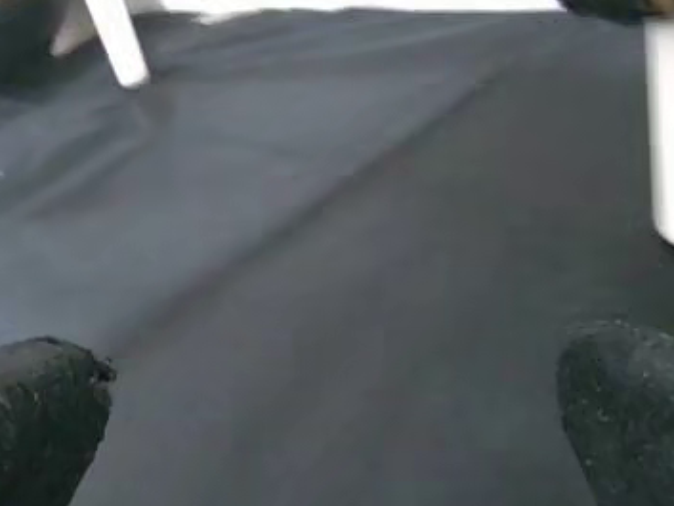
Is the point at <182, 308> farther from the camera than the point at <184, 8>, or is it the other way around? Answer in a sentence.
Looking at the point at <182, 308> and the point at <184, 8>, the one further back is the point at <184, 8>.
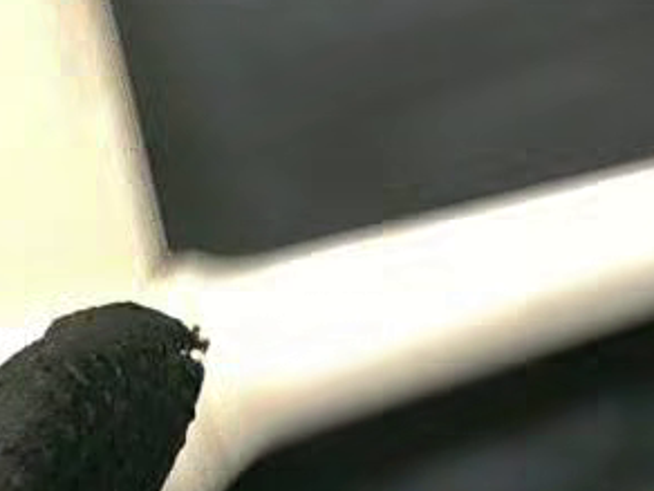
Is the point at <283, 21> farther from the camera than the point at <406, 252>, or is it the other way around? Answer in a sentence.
Looking at the point at <283, 21> and the point at <406, 252>, the one further back is the point at <283, 21>.
